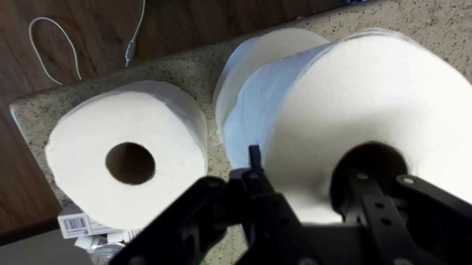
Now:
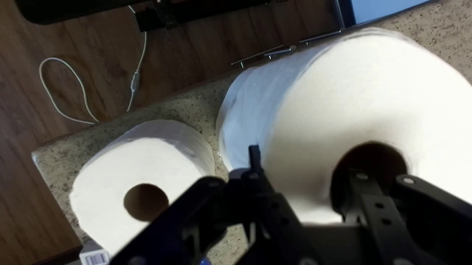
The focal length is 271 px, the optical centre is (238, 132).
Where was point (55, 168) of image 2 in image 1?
[35, 124]
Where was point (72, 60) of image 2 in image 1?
[65, 22]
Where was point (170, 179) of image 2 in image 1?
[158, 140]
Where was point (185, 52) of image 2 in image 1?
[184, 24]
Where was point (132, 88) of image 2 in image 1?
[126, 58]
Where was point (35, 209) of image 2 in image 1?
[20, 175]
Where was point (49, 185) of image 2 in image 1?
[28, 142]
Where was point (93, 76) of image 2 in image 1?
[86, 41]
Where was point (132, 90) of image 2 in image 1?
[127, 60]
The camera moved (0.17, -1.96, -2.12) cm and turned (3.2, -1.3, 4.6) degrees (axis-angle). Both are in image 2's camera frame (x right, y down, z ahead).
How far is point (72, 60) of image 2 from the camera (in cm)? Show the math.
In image 1: (65, 22)
Lens distortion: small
Without the rotation = (65, 22) rotated by (-3.2, 1.3, -4.6) degrees = (69, 54)
Disparity in y = 54 - 60 = -6 px, too small to triangulate
Depth by eye ≈ 114.3 cm
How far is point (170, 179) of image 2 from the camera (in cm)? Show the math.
In image 1: (158, 140)
Lens distortion: small
Without the rotation = (158, 140) rotated by (-3.2, 1.3, -4.6) degrees = (166, 161)
Disparity in y = 161 - 179 = -18 px
Pixels from centre = 161 - 132 = 29 px
Depth = (focal length * move down - pixels from centre * move ahead) / disparity = (271 * (-1.96) - 29 * (-2.12)) / (-18) = (-531.16 - (-61.48)) / (-18) = -469.68 / (-18) = 26.1 cm
